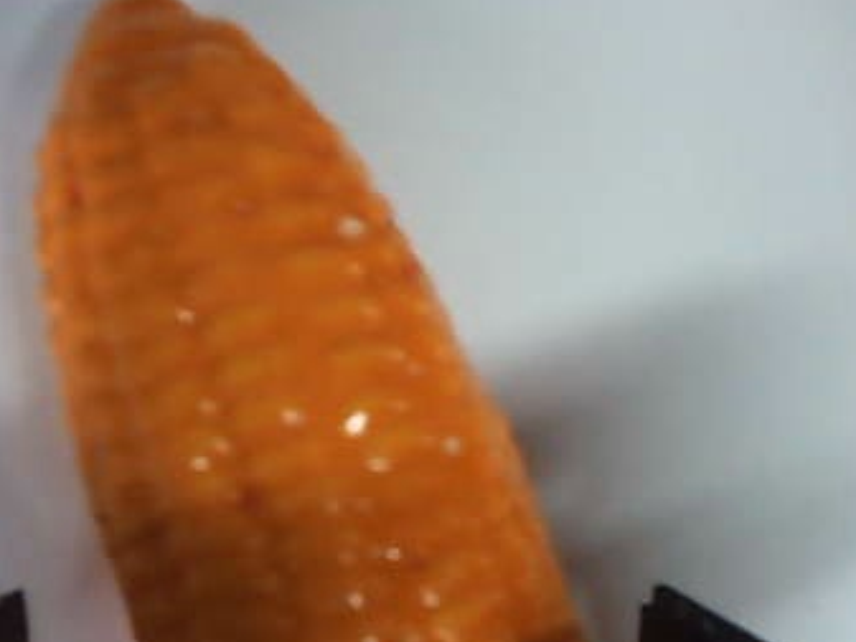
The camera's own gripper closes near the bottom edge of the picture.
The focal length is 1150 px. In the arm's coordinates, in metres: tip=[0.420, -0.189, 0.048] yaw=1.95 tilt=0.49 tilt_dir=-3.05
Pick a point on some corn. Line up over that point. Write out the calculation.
Corn: pixel (318, 551)
Where the gripper would land: (336, 630)
Offset right in the image ≈ -0.005 m
Offset up in the image ≈ 0.009 m
Image right, in the arm's axes = (cos(yaw), sin(yaw)) = (cos(1.95), sin(1.95)) = (-0.370, 0.929)
Image up, in the arm's axes = (-sin(yaw), cos(yaw)) = (-0.929, -0.370)
Move = offset right · image right + offset up · image up = -0.005 · (-0.370, 0.929) + 0.009 · (-0.929, -0.370) = (-0.007, -0.008) m
New position = tip + move = (0.420, -0.189) + (-0.007, -0.008) = (0.413, -0.197) m
Length of the move = √((-0.007)² + (-0.008)²) = 0.011 m
Lined up before the move (within 0.02 m)? 0.011 < 0.02, so yes
